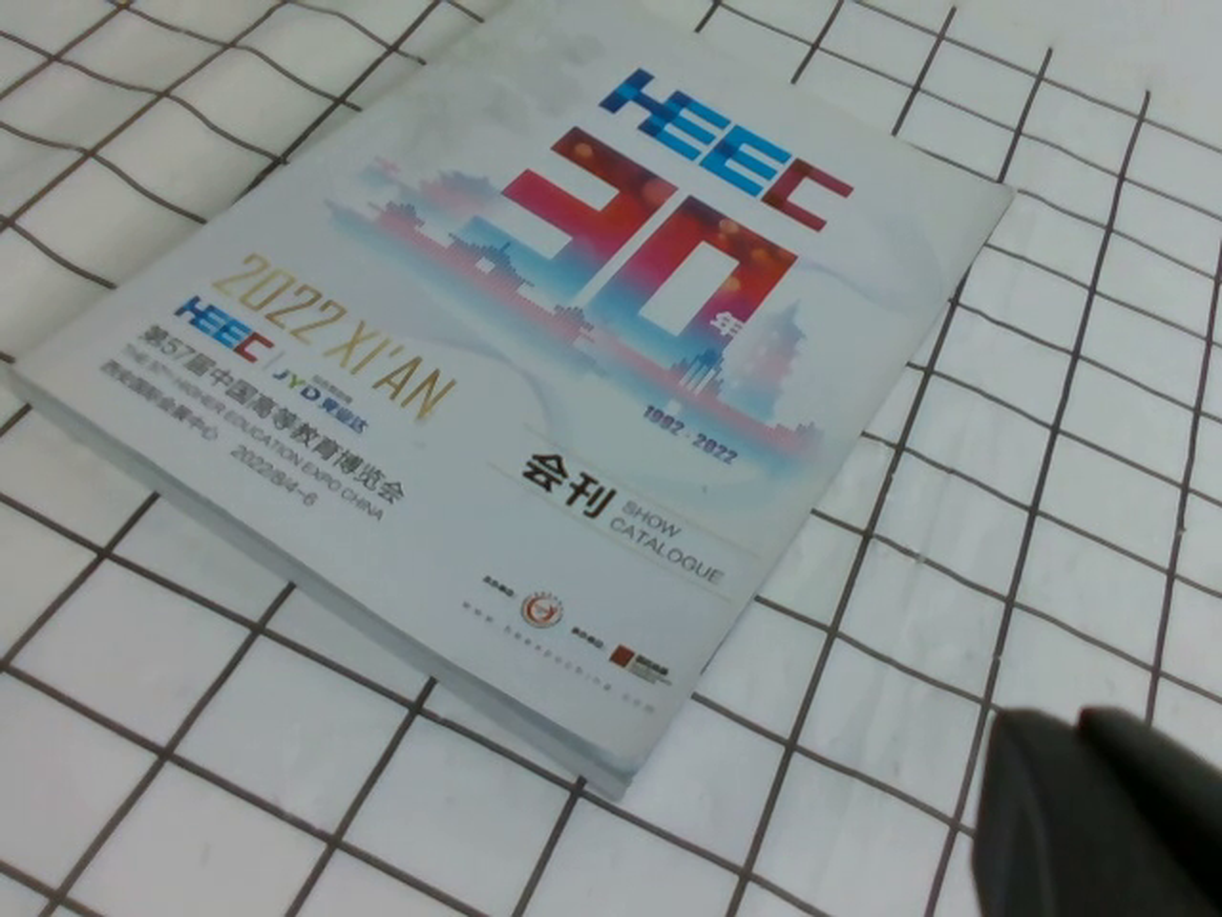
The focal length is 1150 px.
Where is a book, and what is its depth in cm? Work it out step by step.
Location: (518, 365)
Edge pixels: (303, 155), (816, 497)
Span in the image = sqrt((816 - 303)^2 + (497 - 155)^2) = 617 px
Real span: about 21.6 cm
Depth = focal length * real span / span in the image = 1150 * 21.6 / 617 = 40.3 cm
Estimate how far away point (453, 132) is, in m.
0.436
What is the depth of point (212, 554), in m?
0.332
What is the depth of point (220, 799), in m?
0.296
